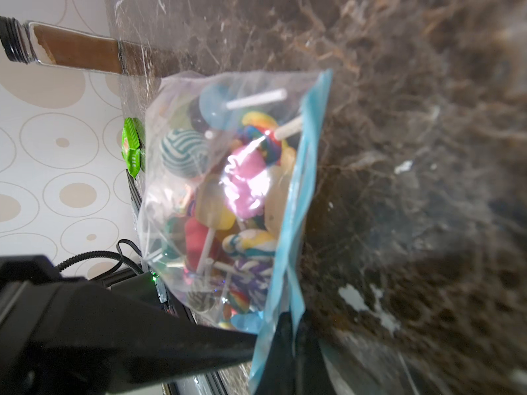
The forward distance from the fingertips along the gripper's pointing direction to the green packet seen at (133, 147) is 251 mm.
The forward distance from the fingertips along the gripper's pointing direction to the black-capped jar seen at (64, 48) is 249 mm.
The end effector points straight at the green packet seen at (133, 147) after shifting 236 mm to the left and 4 mm up.
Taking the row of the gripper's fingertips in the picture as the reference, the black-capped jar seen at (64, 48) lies above it.
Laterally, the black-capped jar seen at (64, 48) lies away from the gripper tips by 282 mm to the left.
